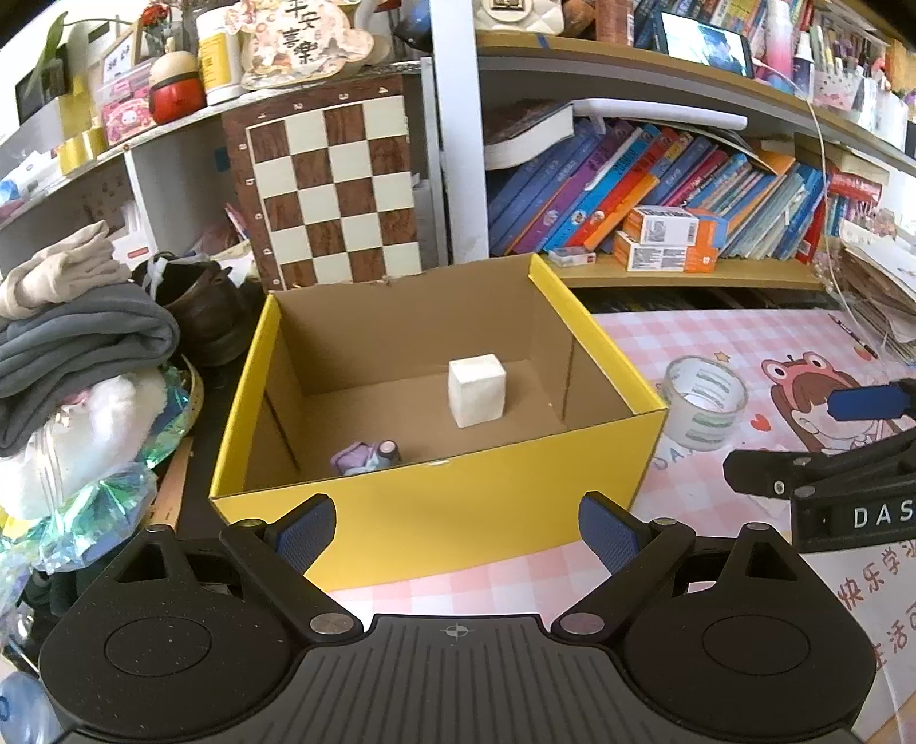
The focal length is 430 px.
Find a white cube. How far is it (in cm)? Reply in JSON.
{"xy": [478, 378], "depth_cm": 33.6}
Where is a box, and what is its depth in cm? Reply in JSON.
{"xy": [344, 363], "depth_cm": 39.3}
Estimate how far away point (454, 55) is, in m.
0.308
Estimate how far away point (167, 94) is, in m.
0.308
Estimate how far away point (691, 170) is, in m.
0.469
